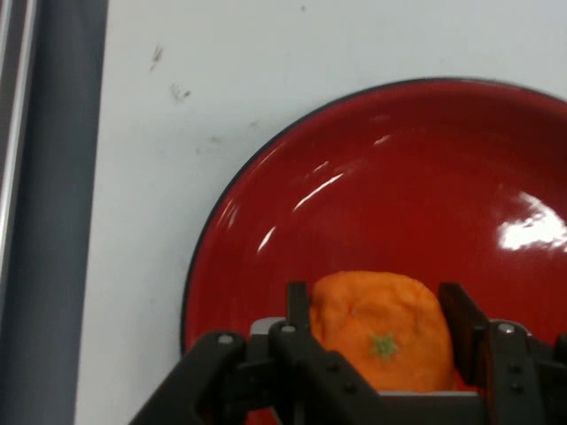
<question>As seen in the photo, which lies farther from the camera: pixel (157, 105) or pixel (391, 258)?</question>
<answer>pixel (157, 105)</answer>
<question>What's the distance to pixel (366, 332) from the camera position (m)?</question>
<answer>0.161</answer>
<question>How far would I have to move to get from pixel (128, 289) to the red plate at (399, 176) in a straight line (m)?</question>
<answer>0.171</answer>
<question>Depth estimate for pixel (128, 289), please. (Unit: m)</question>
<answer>0.321</answer>
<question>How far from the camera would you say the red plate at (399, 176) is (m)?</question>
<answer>0.298</answer>
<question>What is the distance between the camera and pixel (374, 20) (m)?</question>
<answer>0.341</answer>
